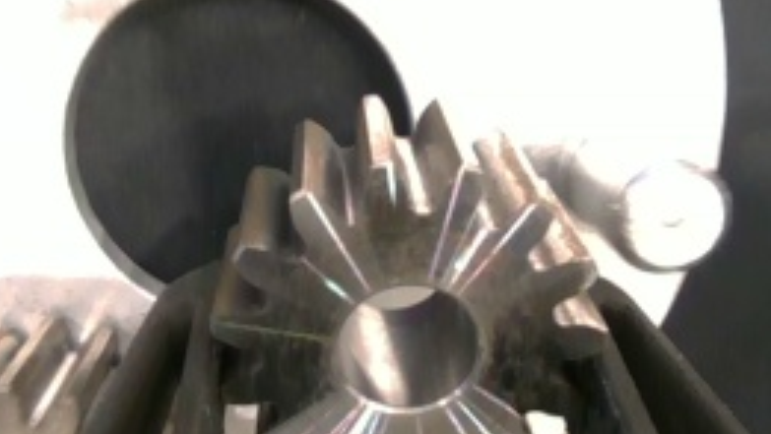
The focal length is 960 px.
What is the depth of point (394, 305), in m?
0.11
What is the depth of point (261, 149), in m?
0.14
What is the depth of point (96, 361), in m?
0.14
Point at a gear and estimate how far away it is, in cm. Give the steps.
Location: (409, 273)
Edge pixels: (238, 228), (527, 369)
Size in the image = √((527 - 238)² + (369 - 228)²) = 322 px
Real size ≈ 3.6 cm
Depth = focal length · real size / size in the image = 960 · 3.6 / 322 = 10.7 cm
